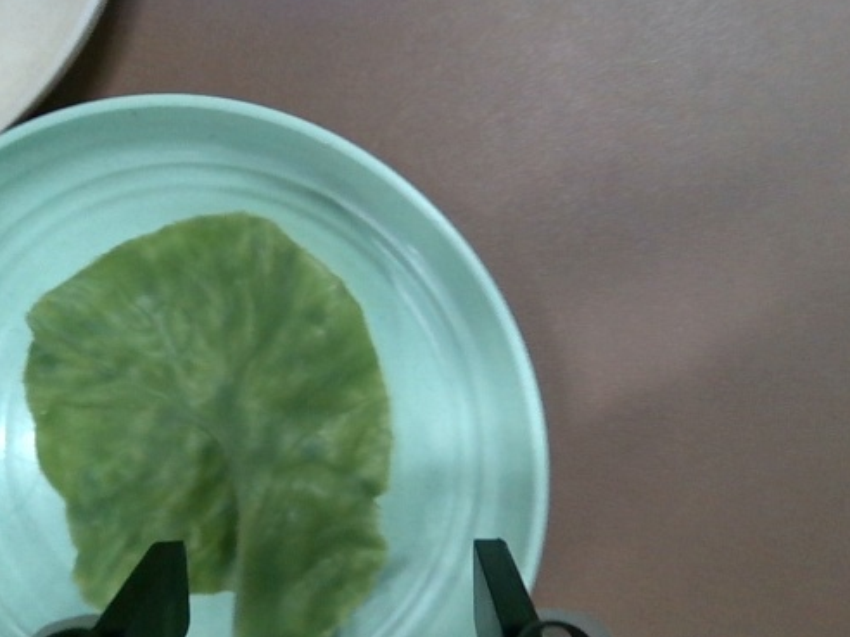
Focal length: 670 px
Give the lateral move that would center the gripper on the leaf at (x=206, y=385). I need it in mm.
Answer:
33 mm left
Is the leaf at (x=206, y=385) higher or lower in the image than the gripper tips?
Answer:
higher
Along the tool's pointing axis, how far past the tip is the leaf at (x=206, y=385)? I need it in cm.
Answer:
1.5 cm
